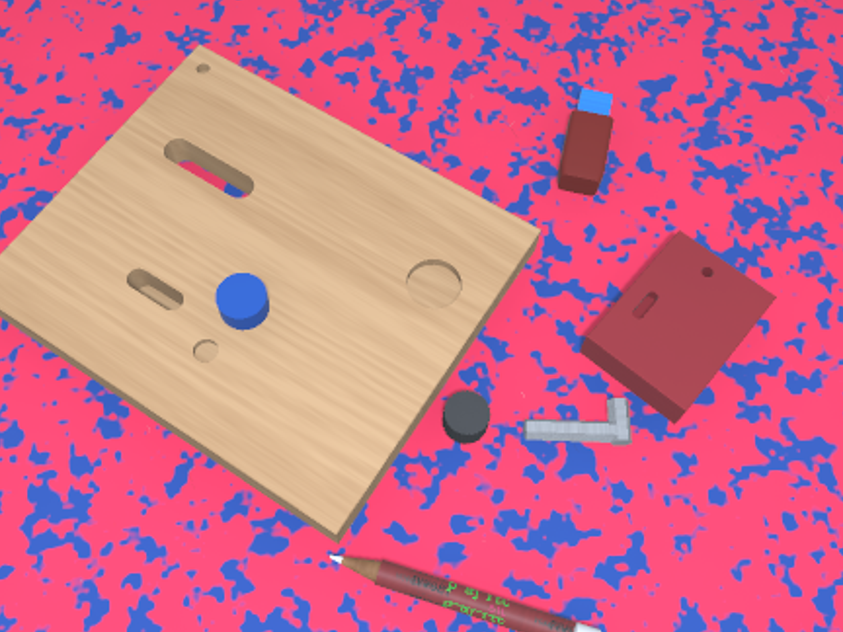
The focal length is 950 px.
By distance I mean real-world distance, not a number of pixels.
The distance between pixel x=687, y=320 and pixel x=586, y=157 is 10 cm.
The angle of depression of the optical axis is 65 degrees.
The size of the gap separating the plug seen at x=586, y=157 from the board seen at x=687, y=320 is 4 cm.
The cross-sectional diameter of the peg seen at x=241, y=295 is 2 cm.
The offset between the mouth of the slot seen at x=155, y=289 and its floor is 2 cm.
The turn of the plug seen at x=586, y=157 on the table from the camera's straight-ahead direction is 9 degrees.
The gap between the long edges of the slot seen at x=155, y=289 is 1 cm.
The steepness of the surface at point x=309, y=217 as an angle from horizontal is 0 degrees.
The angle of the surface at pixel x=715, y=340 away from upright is 90 degrees.
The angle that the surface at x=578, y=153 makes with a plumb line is 89 degrees.
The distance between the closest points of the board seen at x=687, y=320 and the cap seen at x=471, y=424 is 5 cm.
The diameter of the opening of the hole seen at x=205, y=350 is 1 cm.
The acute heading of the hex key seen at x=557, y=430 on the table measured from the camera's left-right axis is 1 degree.
